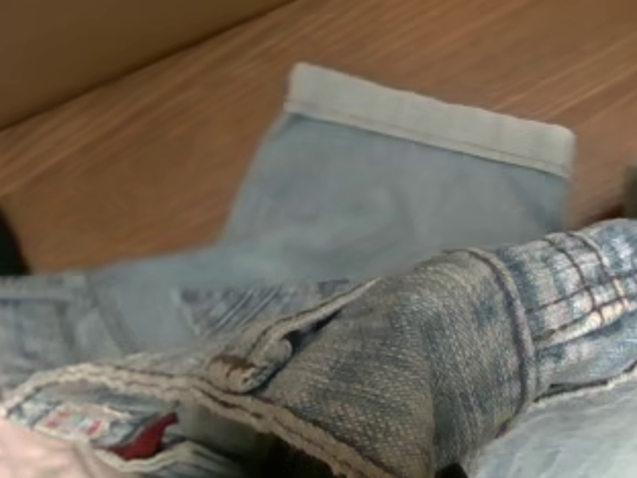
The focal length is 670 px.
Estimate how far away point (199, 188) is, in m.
0.45
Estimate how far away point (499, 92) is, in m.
0.46
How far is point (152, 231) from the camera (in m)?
0.44
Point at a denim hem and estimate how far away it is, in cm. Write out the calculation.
Position in the image: (329, 97)
Edges: (290, 86), (570, 155)
Size in the image = sqrt((570 - 290)**2 + (155 - 86)**2) = 288 px
Real size ~ 19.8 cm
Distance = focal length * real size / size in the image = 670 * 19.8 / 288 = 46.1 cm
